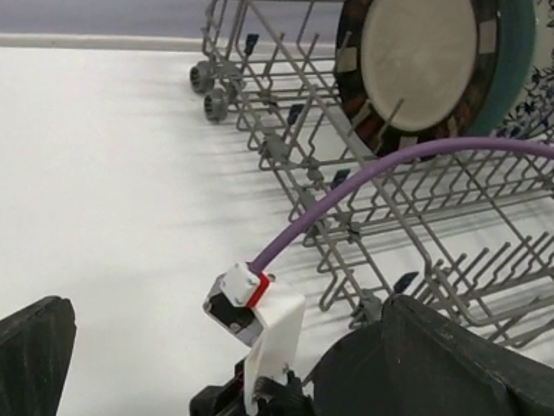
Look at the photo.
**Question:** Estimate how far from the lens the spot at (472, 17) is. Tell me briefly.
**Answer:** The camera is 50.4 centimetres from the spot at (472, 17).

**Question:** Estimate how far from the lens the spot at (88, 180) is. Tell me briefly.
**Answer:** The camera is 52.5 centimetres from the spot at (88, 180).

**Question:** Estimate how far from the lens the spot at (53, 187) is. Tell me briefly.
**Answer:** The camera is 50.8 centimetres from the spot at (53, 187).

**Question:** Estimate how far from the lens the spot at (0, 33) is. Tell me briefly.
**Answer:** The camera is 63.0 centimetres from the spot at (0, 33).

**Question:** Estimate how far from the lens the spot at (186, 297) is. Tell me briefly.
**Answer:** The camera is 47.7 centimetres from the spot at (186, 297).

